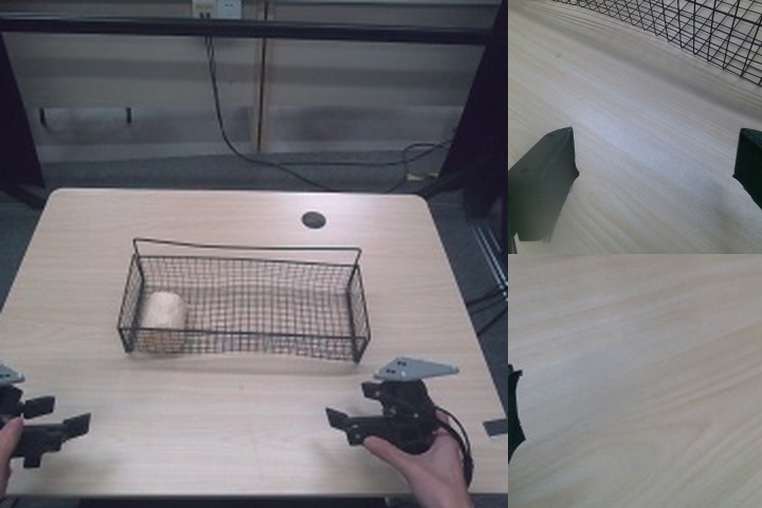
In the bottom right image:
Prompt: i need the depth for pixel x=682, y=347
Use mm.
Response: 194 mm

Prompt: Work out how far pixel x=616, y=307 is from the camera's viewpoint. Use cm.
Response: 18.7 cm

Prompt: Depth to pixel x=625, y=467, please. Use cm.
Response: 15.8 cm

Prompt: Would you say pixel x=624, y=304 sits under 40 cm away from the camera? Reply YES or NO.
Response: YES

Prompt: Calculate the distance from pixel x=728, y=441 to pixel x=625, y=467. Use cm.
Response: 5.7 cm

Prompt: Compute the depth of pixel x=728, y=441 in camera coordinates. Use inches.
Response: 7.2 in

